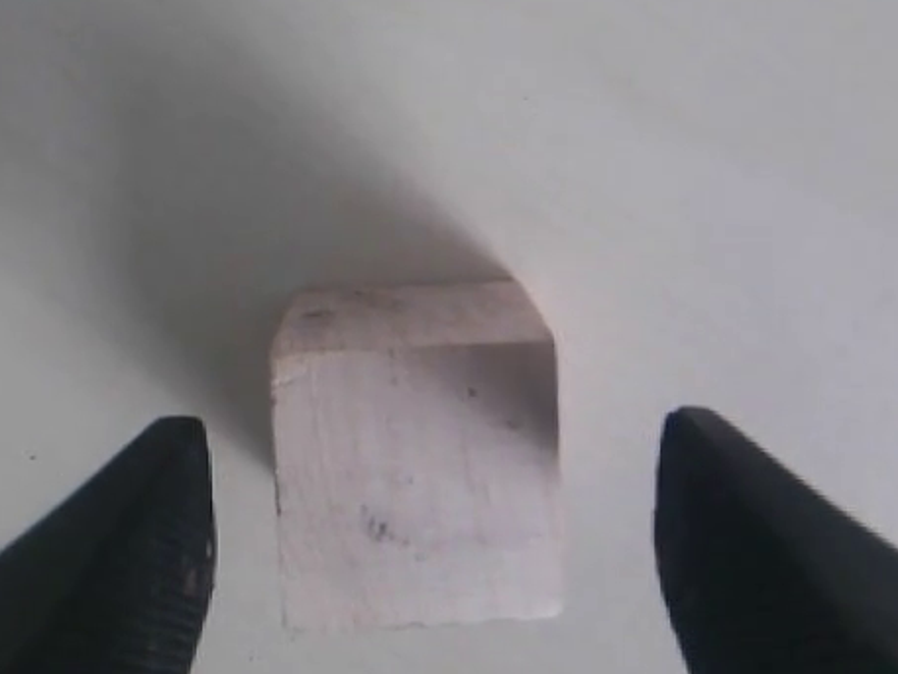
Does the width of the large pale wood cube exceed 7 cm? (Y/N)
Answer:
N
